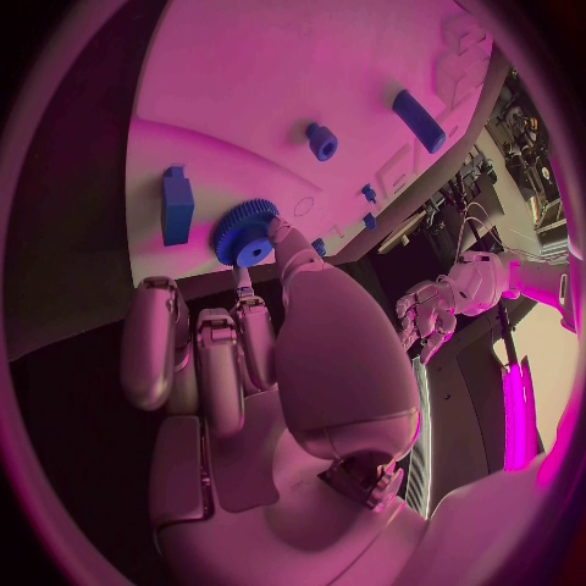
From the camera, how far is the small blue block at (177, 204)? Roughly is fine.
Approx. 5 centimeters
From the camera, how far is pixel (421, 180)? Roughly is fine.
Approx. 27 centimeters
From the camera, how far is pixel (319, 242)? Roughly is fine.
Approx. 25 centimeters
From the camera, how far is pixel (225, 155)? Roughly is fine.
Approx. 7 centimeters
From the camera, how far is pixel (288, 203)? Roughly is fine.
Approx. 14 centimeters
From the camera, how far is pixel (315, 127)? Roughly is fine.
Approx. 7 centimeters
